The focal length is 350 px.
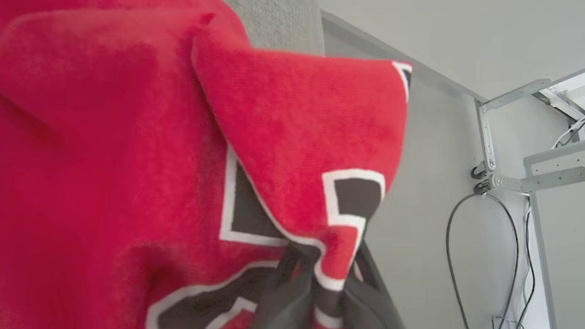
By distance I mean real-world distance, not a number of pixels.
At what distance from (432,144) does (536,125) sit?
489mm

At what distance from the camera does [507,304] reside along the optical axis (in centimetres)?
67.4

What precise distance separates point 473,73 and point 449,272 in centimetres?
46.0

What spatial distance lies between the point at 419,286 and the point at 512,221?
0.374m

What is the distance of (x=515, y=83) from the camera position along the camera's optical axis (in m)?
0.780

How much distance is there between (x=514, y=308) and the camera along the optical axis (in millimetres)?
678

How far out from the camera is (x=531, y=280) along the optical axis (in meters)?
0.742

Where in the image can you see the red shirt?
(46, 168)

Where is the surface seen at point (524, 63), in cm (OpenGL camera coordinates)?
(50.5, 22.1, -72.1)

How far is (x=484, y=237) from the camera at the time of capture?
0.699 meters

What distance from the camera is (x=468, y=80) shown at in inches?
31.33

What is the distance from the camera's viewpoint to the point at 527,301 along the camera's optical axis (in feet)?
2.319

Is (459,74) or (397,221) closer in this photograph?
(397,221)

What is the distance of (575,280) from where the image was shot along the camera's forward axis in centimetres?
61.1

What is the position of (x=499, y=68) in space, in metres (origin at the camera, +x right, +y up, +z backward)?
(0.462, 0.214, -0.748)

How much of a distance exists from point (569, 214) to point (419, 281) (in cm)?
36.4
